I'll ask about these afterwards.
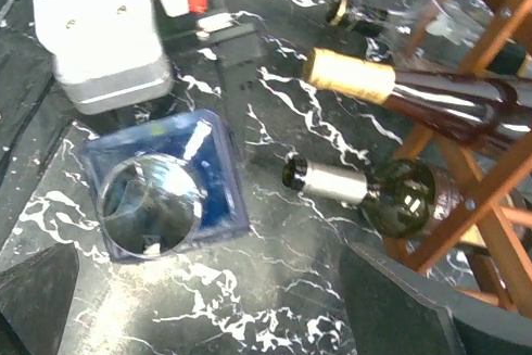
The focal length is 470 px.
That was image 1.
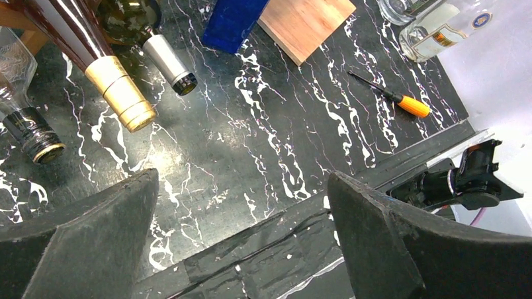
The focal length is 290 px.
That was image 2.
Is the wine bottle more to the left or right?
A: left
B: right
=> A
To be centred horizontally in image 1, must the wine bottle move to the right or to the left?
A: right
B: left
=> B
